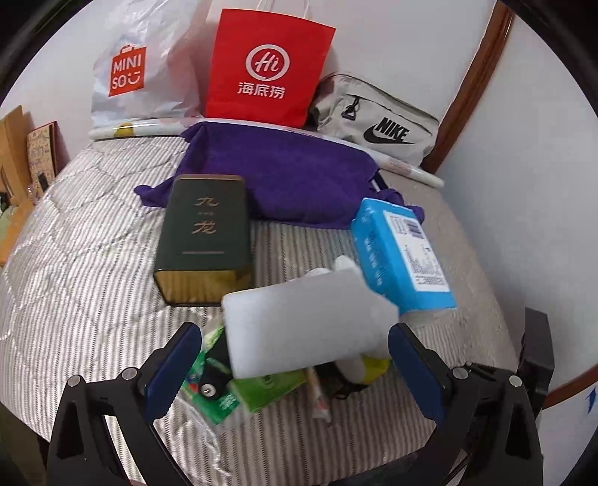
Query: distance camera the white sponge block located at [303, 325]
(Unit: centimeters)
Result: 11.9 cm
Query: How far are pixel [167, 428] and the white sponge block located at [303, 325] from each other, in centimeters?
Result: 14.8 cm
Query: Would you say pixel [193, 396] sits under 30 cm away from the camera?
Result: yes
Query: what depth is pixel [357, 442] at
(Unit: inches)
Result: 6.2 in
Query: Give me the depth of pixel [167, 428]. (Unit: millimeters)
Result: 126 mm
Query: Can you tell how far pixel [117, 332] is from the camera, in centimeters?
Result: 15.7 cm
